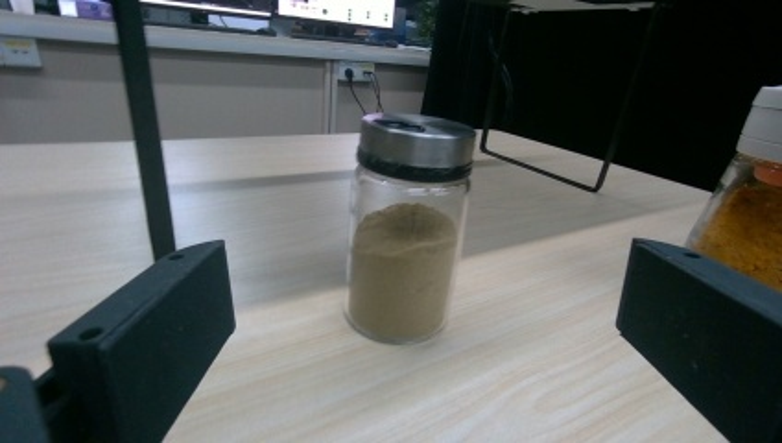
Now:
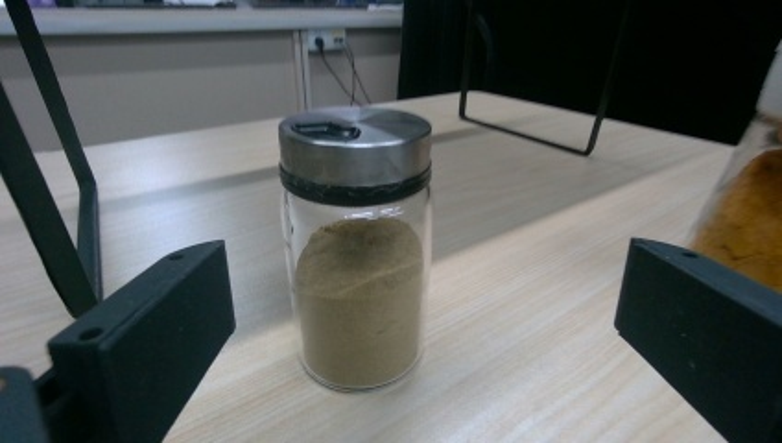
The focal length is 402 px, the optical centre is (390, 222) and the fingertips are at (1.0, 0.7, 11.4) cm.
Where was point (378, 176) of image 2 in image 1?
[437, 160]
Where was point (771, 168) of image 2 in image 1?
[748, 201]
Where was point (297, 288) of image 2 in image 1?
[355, 250]
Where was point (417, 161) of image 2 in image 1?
[464, 155]
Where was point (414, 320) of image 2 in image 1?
[446, 286]
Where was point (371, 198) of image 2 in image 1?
[430, 176]
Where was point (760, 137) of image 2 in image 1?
[739, 174]
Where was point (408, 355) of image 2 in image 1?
[437, 317]
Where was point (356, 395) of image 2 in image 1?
[392, 346]
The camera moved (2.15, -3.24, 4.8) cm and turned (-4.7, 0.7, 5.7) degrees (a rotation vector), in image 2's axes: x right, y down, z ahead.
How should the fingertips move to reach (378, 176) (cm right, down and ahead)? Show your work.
Match in image 1: (437, 160)
Lens distortion: small
Without the rotation = (437, 160) rotated by (4.7, -0.7, -5.7) degrees = (425, 122)
Disparity in y = 122 - 176 = -54 px
Pixels from centre = 122 - 222 = -100 px
Depth = (focal length * move down - pixels from centre * move ahead) / disparity = (402 * (-3.24) - (-100) * 4.8) / (-54) = (-1302.48 - (-480)) / (-54) = -822.48 / (-54) = 15.2 cm
Right of the camera = (x - centre x) * depth / focal length = (378 - 390) * 15.2 / 402 = -0.5 cm
Down from the camera = (y - centre y) * depth / focal length = (176 - 222) * 15.2 / 402 = -1.7 cm
Offset = (right, down, depth) - fingertips = (-0.5, -1.7, 15.2) - (1.0, 0.7, 11.4) = (-1.5, -2.4, 3.8) cm
Between the fingers? no
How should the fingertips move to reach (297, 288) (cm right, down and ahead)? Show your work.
Match in image 1: (355, 250)
Lens distortion: small
Without the rotation = (355, 250) rotated by (4.7, -0.7, -5.7) degrees = (351, 221)
Disparity in y = 221 - 288 = -67 px
Pixels from centre = 221 - 222 = -1 px
Depth = (focal length * move down - pixels from centre * move ahead) / disparity = (402 * (-3.24) - (-1) * 4.8) / (-67) = (-1302.48 - (-4.8)) / (-67) = -1297.68 / (-67) = 19.4 cm
Right of the camera = (x - centre x) * depth / focal length = (297 - 390) * 19.4 / 402 = -4.5 cm
Down from the camera = (y - centre y) * depth / focal length = (288 - 222) * 19.4 / 402 = 3.2 cm
Offset = (right, down, depth) - fingertips = (-4.5, 3.2, 19.4) - (1.0, 0.7, 11.4) = (-5.5, 2.5, 8.0) cm
Between the fingers? no
